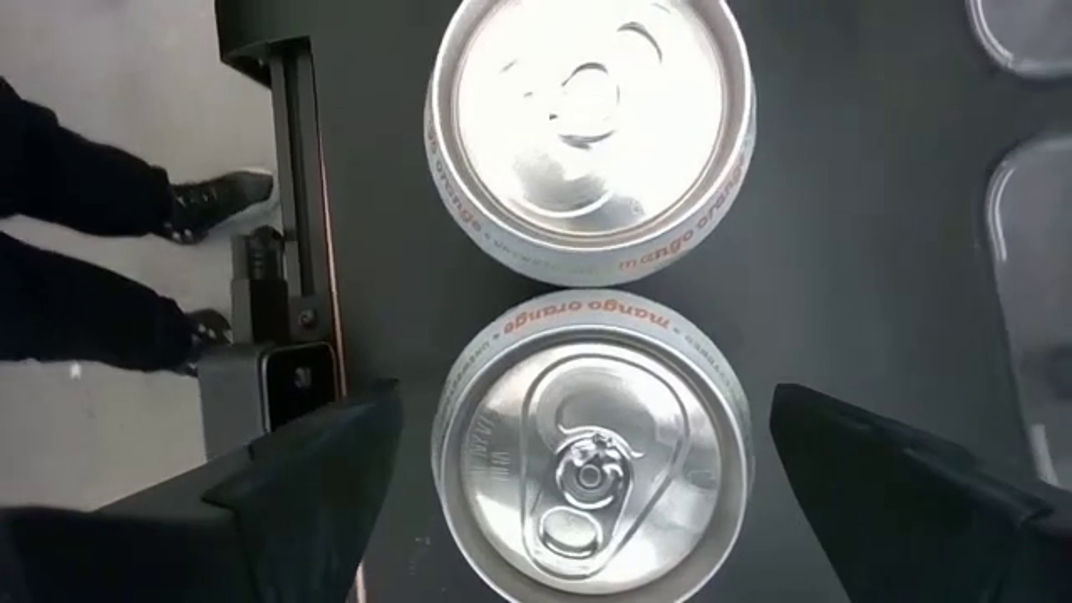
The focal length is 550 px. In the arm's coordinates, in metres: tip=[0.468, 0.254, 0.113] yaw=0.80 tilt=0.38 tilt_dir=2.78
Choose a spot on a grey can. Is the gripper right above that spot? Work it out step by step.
Grey can: pixel (593, 427)
Where the gripper would land: (590, 396)
Offset right in the picture ≈ 0.001 m
Offset up in the picture ≈ -0.003 m
Picture right, in the arm's axes = (cos(yaw), sin(yaw)) = (cos(0.80), sin(0.80)) = (0.697, 0.717)
Picture up, in the arm's axes = (-sin(yaw), cos(yaw)) = (-0.717, 0.697)
Move = offset right × picture right + offset up × picture up = 0.001 × (0.697, 0.717) + (-0.003) × (-0.717, 0.697) = (0.003, -0.001) m
Goal = tip + move = (0.468, 0.254) + (0.003, -0.001) = (0.471, 0.253) m
Length of the move = √(0.003² + (-0.001)²) = 0.003 m
Lined up (within 0.02 m)? 0.003 < 0.02, so yes
